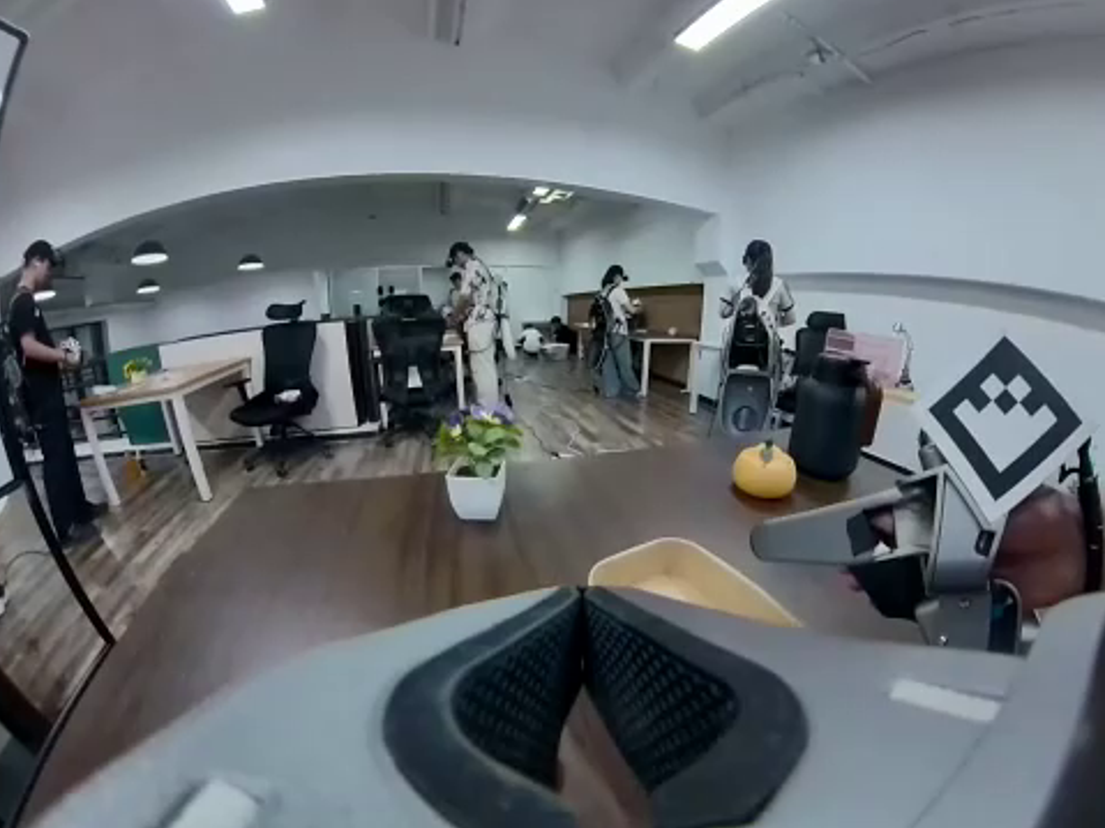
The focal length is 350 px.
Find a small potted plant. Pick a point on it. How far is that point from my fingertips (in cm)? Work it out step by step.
Where the fingertips would meet: at (600, 580), depth ≈ 11.0 cm
Small potted plant: at (478, 439), depth ≈ 41.7 cm
Ahead = object depth - fingertip depth = 41.7 - 11.0 = 30.7 cm
Right of the fingertips ≈ -12.7 cm
Down from the fingertips ≈ -3.1 cm
Total distance = √(ahead² + right² + down²) = √(30.7² + (-12.7)² + (-3.1)²) = 33.4 cm
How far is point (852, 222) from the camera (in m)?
2.039
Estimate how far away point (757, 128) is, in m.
2.530
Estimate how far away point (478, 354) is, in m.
3.044
